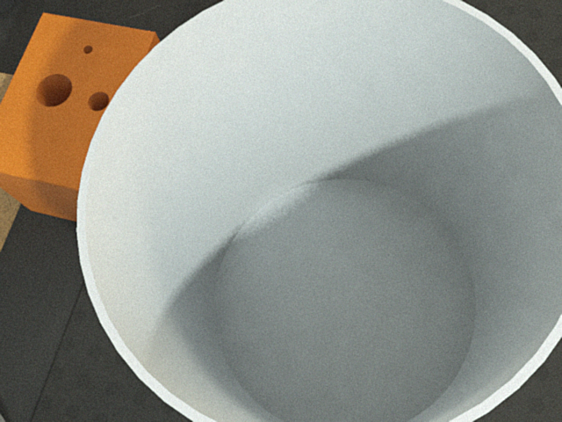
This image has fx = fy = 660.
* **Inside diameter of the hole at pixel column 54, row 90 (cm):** 1.6 cm
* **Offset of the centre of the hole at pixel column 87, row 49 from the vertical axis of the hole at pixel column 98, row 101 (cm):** 2.7 cm
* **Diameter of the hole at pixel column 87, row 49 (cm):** 0.4 cm
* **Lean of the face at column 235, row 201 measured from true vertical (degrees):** 3 degrees
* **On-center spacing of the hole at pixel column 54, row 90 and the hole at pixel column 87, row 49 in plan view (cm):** 2.3 cm
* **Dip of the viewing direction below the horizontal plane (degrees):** 68 degrees
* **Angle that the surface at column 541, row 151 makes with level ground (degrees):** 87 degrees
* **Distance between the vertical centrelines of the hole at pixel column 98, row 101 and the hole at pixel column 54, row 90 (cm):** 2.1 cm
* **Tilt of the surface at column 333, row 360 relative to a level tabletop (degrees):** 0 degrees
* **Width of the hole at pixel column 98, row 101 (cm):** 0.9 cm
